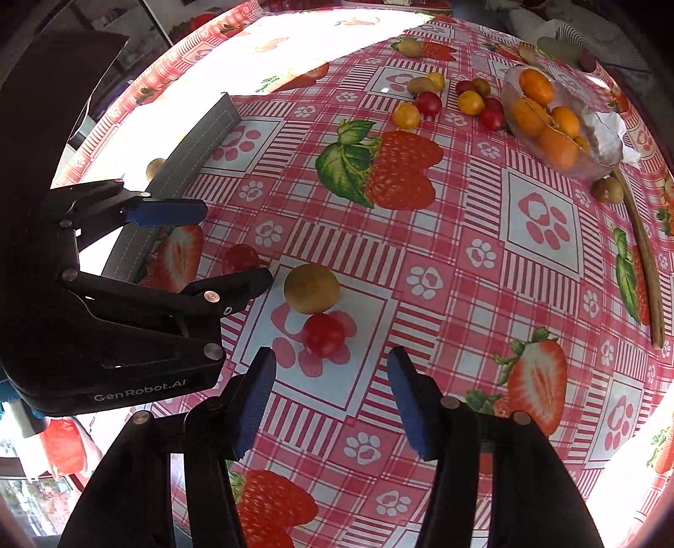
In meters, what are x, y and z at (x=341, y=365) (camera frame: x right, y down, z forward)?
(0.005, 0.039, 0.126)

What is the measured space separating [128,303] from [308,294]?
0.078m

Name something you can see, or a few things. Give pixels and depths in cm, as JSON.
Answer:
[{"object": "bench", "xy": [464, 261], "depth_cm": 13.0}, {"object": "green round fruit", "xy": [312, 289], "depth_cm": 11.9}]

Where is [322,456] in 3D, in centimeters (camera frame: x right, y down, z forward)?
(-0.4, 8.8, 11.4)

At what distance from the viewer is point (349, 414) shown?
4.65 inches

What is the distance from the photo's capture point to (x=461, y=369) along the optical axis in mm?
115

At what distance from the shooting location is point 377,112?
0.564ft

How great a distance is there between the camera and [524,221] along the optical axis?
13.0cm

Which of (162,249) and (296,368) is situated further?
(162,249)

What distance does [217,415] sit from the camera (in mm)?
65

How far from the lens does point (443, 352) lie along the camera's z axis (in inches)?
4.69

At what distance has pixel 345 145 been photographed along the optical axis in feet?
0.542

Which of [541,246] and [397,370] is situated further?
[541,246]

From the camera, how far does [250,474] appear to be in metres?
0.115

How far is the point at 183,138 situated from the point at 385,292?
0.601 ft

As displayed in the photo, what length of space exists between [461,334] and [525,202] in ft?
0.348

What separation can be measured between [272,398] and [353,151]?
0.164 m
